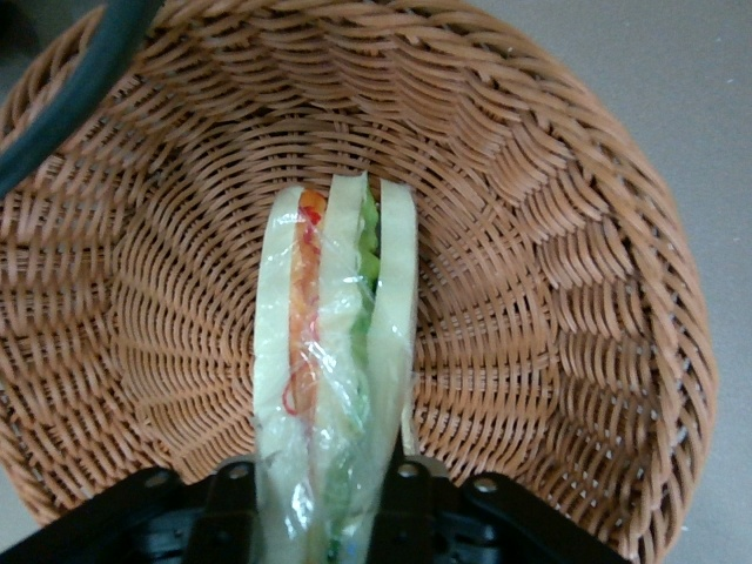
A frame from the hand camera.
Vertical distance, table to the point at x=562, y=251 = 2.7 centimeters
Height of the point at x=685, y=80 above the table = 0.0 centimeters
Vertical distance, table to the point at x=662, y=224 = 5.4 centimeters
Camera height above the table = 20.1 centimeters
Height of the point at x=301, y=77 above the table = 2.4 centimeters
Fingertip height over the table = 6.0 centimeters
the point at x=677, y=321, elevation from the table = 5.3 centimeters
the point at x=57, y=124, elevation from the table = 7.4 centimeters
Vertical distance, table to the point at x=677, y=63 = 0.0 centimeters
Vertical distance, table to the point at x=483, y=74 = 5.1 centimeters
